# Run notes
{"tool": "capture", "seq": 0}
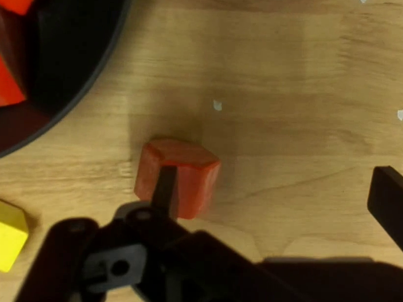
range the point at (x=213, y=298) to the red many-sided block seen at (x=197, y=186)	90 millimetres
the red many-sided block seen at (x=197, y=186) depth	169 millimetres
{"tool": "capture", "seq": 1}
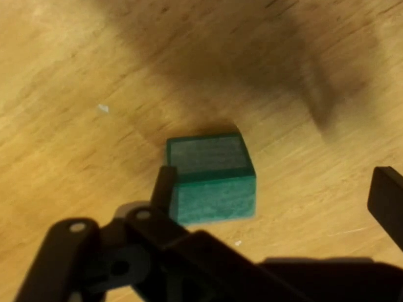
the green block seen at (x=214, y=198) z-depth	164 millimetres
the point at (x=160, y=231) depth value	106 millimetres
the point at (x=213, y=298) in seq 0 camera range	80 millimetres
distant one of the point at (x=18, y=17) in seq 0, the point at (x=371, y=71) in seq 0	the point at (x=371, y=71) in seq 0
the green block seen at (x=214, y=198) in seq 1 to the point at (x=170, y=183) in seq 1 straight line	34 millimetres
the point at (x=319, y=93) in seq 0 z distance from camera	194 millimetres
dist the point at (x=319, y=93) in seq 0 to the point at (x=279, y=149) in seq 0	38 millimetres
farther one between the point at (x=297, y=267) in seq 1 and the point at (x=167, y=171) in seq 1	the point at (x=167, y=171) in seq 1
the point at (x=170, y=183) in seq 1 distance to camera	137 millimetres
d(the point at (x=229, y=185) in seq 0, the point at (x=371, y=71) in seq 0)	100 millimetres
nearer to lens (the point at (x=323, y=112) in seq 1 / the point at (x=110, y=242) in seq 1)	the point at (x=110, y=242) in seq 1
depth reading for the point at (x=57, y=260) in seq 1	93 millimetres
